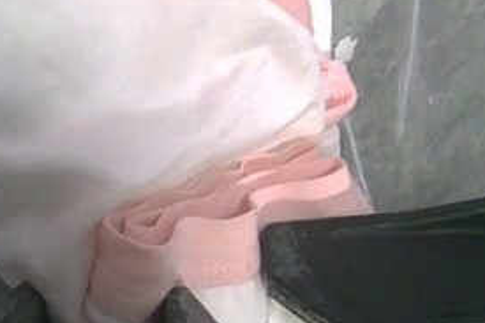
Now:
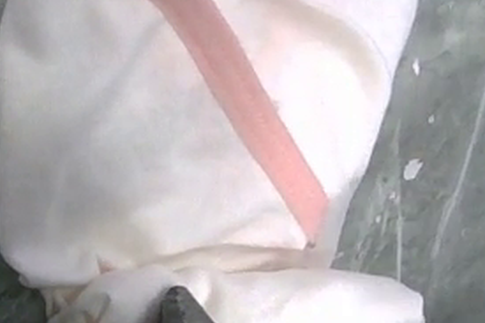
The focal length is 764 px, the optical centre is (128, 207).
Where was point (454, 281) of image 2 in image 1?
[433, 155]
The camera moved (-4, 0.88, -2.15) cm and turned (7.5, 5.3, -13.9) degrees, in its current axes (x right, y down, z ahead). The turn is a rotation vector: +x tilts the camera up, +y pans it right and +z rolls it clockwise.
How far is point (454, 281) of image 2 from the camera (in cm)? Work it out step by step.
Match in image 1: (433, 155)
Lens distortion: small
Without the rotation = (433, 155) rotated by (-7.5, -5.3, 13.9) degrees = (347, 319)
Shift in x = 347 - 454 = -107 px
Pixels from centre = 347 - 128 = 219 px
Depth = (focal length * move right - pixels from centre * move ahead) / shift = (764 * (-4) - 219 * (-2.15)) / (-107) = (-3056 - (-470.85)) / (-107) = -2585.15 / (-107) = 24.2 cm
